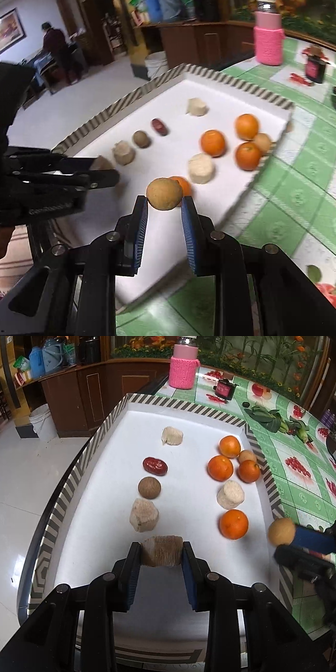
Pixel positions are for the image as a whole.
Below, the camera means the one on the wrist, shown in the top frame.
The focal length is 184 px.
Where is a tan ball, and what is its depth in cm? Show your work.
Location: (164, 193)
Edge pixels: (146, 194), (182, 194)
Span in pixels = 182 - 146 = 36 px
True span: about 2.6 cm
Depth = focal length * true span / span in pixels = 184 * 2.6 / 36 = 13.3 cm
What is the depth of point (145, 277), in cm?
14.0
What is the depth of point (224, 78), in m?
0.281
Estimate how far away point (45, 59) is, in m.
2.600
